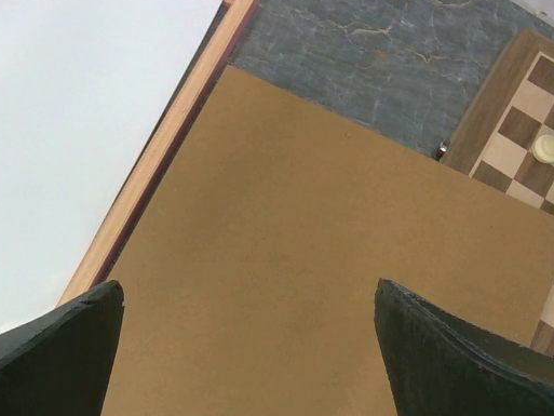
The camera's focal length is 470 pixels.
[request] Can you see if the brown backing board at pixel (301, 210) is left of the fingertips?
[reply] No
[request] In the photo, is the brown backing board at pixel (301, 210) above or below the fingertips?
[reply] Above
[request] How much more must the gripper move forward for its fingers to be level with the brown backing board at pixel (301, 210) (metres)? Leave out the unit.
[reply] 0.164
